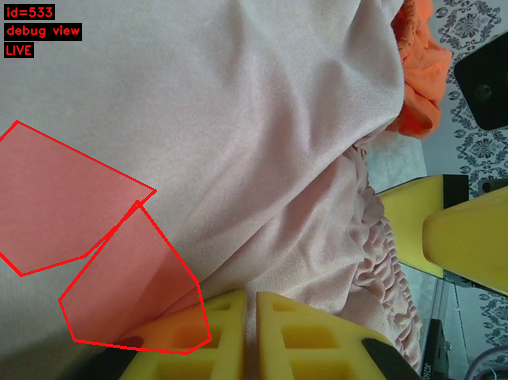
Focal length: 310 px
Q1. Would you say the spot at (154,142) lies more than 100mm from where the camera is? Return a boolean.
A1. false

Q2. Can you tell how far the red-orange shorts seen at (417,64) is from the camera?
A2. 260mm

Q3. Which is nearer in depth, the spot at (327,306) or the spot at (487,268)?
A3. the spot at (487,268)

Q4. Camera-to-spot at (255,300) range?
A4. 94mm

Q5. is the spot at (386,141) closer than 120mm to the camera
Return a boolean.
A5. false

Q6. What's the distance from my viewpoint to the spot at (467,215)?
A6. 93mm

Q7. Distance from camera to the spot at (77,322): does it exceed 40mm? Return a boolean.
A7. true

